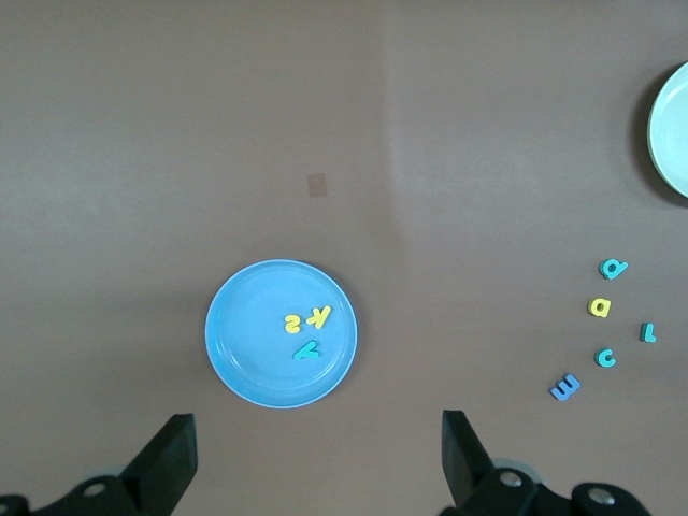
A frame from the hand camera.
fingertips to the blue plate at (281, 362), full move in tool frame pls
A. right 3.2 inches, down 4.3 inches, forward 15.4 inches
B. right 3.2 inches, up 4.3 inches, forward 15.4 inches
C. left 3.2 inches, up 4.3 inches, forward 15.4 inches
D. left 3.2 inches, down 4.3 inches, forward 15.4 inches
D

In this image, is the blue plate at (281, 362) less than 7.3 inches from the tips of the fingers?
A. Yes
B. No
B

